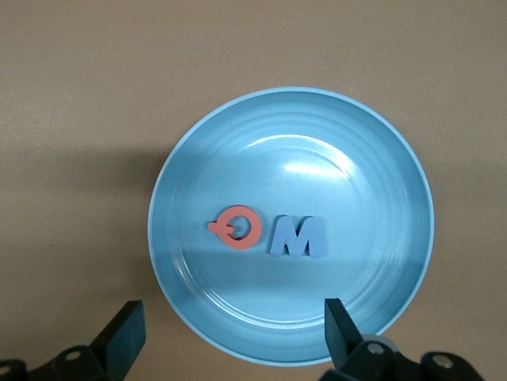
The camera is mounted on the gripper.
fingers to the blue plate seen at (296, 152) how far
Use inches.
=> The gap is 4.6 in.
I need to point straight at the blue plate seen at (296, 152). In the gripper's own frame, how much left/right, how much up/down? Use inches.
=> It's 1.7 in right and 3.2 in up in the gripper's frame.
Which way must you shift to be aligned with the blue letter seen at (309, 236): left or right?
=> Right!
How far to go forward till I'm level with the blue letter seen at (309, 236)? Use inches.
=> Around 2.6 in forward.
